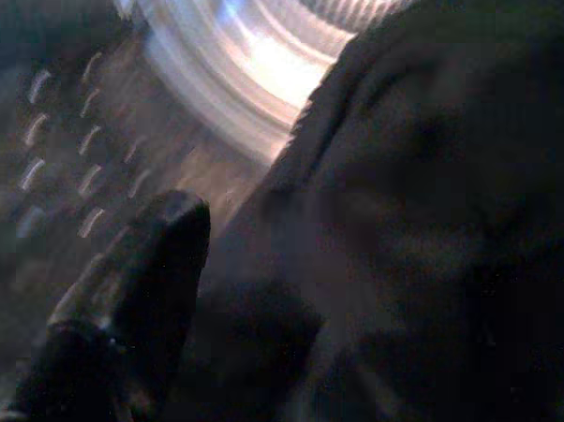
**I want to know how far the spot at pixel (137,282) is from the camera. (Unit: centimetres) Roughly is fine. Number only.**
6

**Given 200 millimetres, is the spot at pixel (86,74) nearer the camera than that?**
No.

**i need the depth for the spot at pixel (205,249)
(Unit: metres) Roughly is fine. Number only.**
0.09

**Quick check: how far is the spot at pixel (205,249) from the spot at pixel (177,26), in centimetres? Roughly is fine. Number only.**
42

